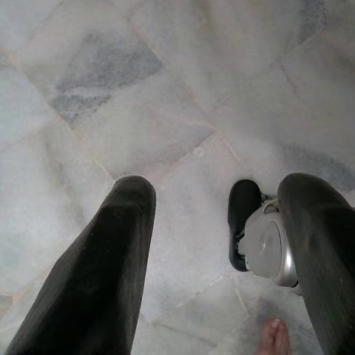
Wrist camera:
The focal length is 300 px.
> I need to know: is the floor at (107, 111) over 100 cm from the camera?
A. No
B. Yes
A.
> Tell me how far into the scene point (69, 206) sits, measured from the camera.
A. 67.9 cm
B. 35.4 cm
A.
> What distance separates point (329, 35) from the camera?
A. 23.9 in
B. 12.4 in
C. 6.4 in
A.
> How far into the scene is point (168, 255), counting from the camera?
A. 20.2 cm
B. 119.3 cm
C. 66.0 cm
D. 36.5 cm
C.
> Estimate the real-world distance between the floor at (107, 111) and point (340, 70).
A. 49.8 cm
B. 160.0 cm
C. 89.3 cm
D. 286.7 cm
A.
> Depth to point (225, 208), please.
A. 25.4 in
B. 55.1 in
A.
